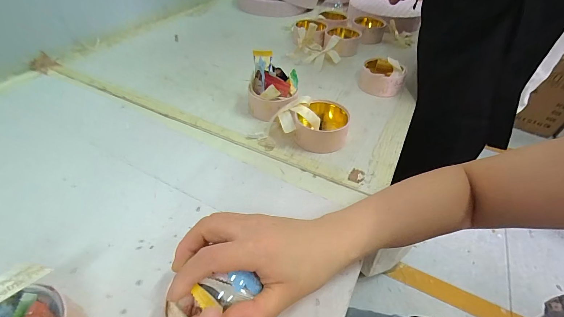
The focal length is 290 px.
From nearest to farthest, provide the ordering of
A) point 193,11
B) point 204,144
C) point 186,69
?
point 204,144 < point 186,69 < point 193,11

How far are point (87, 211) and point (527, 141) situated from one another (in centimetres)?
217.8

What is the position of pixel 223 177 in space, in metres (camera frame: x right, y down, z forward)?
(-0.079, 0.026, 0.388)

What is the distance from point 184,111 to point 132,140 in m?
0.097

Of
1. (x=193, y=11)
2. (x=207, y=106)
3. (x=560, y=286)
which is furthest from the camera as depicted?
(x=560, y=286)

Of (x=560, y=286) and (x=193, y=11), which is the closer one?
(x=193, y=11)

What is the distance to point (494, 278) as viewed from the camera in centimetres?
101.5

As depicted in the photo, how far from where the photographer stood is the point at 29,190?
0.358 meters

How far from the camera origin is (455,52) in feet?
1.623

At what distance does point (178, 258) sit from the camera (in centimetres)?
24.0

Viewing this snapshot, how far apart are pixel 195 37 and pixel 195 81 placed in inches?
8.63

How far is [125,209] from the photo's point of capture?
1.134ft

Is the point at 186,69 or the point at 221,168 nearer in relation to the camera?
the point at 221,168

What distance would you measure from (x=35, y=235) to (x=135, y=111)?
0.237 meters

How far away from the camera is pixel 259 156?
1.381 ft

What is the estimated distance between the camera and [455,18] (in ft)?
1.591

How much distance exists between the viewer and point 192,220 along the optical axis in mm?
338

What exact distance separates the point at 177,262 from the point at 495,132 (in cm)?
58.2

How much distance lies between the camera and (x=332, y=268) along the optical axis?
0.786 feet

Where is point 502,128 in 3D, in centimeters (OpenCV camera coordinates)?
(40.3, -5.4, 52.2)

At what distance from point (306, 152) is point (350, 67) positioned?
316 mm

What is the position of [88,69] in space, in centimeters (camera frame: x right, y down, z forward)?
(-38.9, -17.9, 57.4)

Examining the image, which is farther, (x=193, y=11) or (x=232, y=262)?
(x=193, y=11)
